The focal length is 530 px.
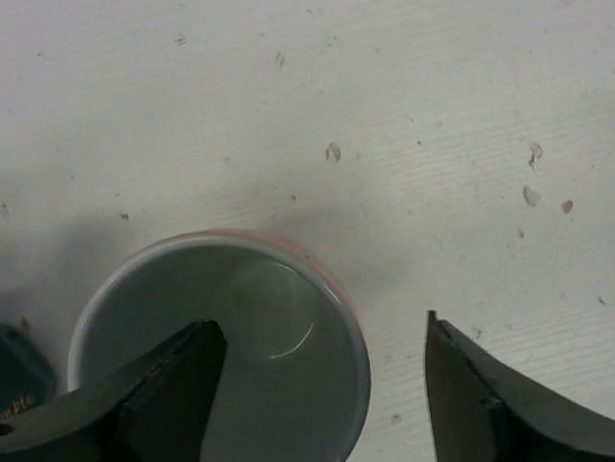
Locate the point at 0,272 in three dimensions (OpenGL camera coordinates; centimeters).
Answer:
(-14.0, -1.9, -24.8)

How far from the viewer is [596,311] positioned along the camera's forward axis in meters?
0.231

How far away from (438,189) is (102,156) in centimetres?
14.9

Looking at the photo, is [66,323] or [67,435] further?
[66,323]

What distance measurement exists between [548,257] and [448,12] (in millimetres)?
116

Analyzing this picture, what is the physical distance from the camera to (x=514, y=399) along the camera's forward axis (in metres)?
0.084

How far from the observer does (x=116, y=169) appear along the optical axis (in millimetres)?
242

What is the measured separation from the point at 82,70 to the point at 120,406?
0.192m

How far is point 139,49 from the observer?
238 mm

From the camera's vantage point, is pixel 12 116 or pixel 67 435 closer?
pixel 67 435

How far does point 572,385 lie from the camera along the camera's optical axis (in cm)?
23.3

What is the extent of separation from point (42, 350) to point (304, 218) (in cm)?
13.7

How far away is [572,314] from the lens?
23.2cm

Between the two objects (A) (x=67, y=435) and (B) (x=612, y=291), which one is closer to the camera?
(A) (x=67, y=435)

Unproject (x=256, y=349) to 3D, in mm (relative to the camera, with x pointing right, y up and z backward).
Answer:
(-23, -54, -239)

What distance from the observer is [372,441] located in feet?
0.791

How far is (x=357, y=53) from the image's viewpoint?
0.761ft

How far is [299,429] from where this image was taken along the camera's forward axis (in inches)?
6.46

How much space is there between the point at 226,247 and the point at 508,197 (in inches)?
5.70

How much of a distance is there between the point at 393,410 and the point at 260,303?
0.080 meters

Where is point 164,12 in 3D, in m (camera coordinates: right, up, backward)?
(-0.061, 0.093, -0.237)
